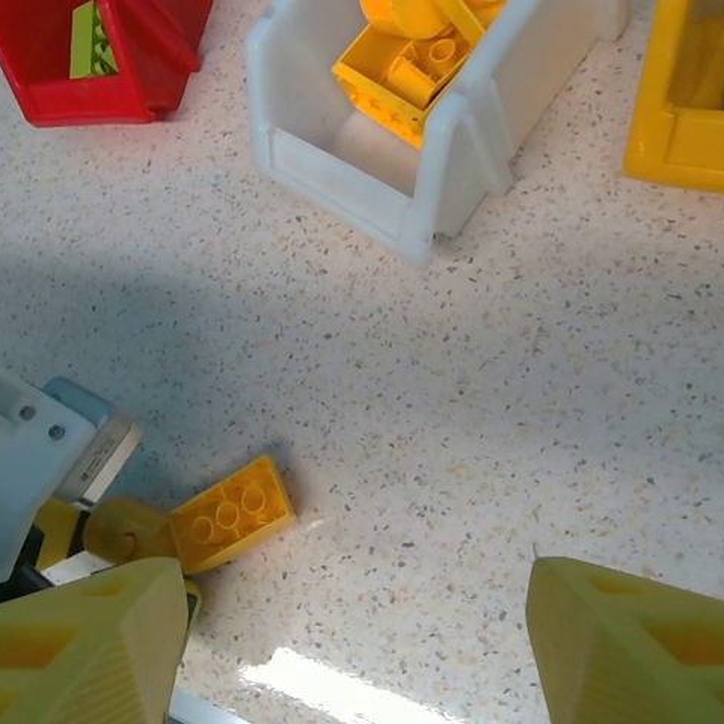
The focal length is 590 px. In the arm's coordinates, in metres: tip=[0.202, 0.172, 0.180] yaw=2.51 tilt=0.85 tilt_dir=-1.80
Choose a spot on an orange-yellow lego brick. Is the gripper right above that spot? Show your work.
Orange-yellow lego brick: pixel (245, 509)
Where the gripper would land: (526, 563)
Offset right in the picture ~ -0.122 m
Offset up in the picture ~ 0.025 m
Picture right, in the arm's axes = (cos(yaw), sin(yaw)) = (cos(2.51), sin(2.51)) = (-0.807, 0.590)
Picture up, in the arm's axes = (-sin(yaw), cos(yaw)) = (-0.590, -0.807)
Move = offset right * picture right + offset up * picture up = -0.122 * (-0.807, 0.590) + 0.025 * (-0.590, -0.807) = (0.084, -0.092) m
New position = tip + move = (0.202, 0.172) + (0.084, -0.092) = (0.286, 0.080) m
Length of the move = sqrt(0.084**2 + (-0.092)**2) = 0.125 m
Lined up (within 0.02 m)? 0.125 >= 0.02, so no
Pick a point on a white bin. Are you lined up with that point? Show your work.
White bin: pixel (500, 79)
Where the gripper would land: (526, 563)
Offset right in the picture ~ 0.020 m, ignoring height (the point only appears left of the landing spot because of the viewpoint)
Offset up in the picture ~ 0.177 m
Picture right, in the arm's axes = (cos(yaw), sin(yaw)) = (cos(2.51), sin(2.51)) = (-0.807, 0.590)
Picture up, in the arm's axes = (-sin(yaw), cos(yaw)) = (-0.590, -0.807)
Move = offset right * picture right + offset up * picture up = 0.020 * (-0.807, 0.590) + 0.177 * (-0.590, -0.807) = (-0.121, -0.131) m
New position = tip + move = (0.202, 0.172) + (-0.121, -0.131) = (0.081, 0.041) m
Length of the move = sqrt((-0.121)**2 + (-0.131)**2) = 0.178 m
Lined up (within 0.02 m)? 0.178 >= 0.02, so no
